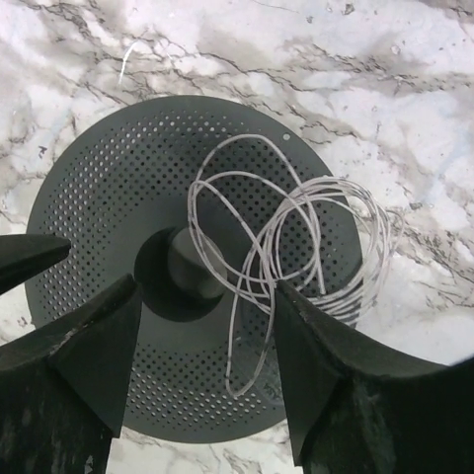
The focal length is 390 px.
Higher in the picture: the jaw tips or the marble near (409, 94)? the marble near (409, 94)
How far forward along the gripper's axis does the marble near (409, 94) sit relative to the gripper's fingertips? 153 mm
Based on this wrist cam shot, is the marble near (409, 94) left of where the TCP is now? nope
